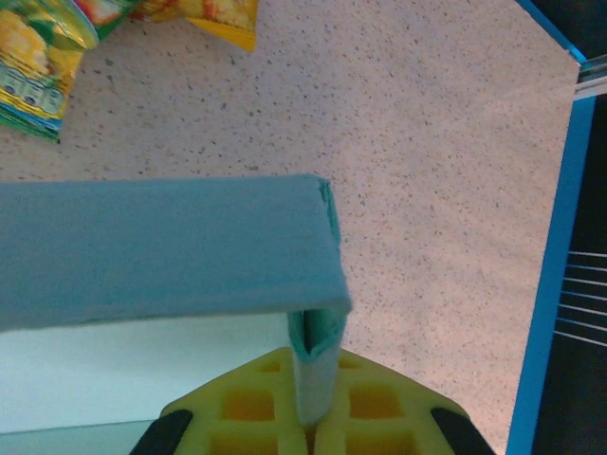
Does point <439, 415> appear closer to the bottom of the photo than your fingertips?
yes
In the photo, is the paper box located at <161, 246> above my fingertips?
yes
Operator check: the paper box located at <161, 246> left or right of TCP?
left
